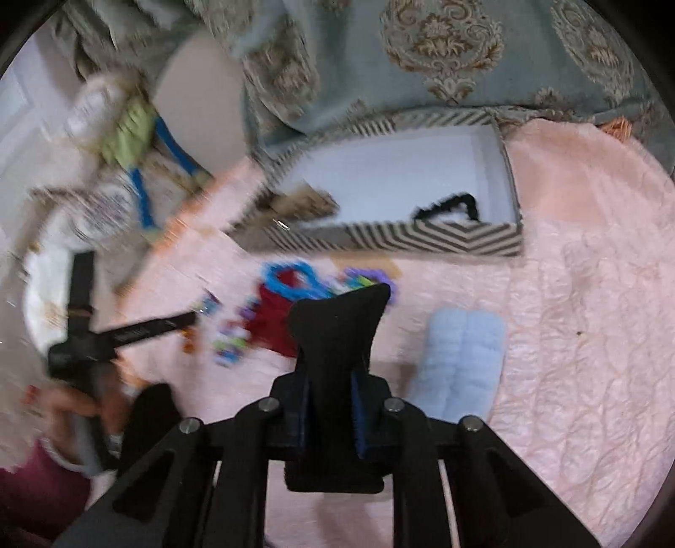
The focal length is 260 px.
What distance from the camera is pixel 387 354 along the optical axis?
17.0cm

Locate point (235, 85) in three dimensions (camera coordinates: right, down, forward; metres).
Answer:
(-0.234, -0.521, 0.482)

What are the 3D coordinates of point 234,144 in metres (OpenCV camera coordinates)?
(-0.277, -0.434, 0.659)

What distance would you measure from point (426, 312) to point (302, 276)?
0.401 ft

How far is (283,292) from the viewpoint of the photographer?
0.22 m

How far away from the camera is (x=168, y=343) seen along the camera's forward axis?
303 mm

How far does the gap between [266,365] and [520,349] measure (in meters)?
0.19

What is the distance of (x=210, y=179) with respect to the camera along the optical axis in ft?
2.67

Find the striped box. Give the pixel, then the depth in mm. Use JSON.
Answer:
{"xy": [422, 240], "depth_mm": 197}

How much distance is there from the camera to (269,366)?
8.15 inches

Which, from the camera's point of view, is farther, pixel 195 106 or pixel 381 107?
pixel 195 106

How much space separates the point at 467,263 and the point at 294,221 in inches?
8.45

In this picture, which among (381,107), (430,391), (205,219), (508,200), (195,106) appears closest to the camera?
(430,391)

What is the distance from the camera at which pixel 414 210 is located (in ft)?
0.79

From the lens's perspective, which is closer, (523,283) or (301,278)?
(523,283)

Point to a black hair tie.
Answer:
(452, 207)

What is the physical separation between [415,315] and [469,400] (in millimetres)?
89

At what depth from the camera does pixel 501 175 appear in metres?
0.21

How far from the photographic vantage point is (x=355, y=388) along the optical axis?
3.59 inches
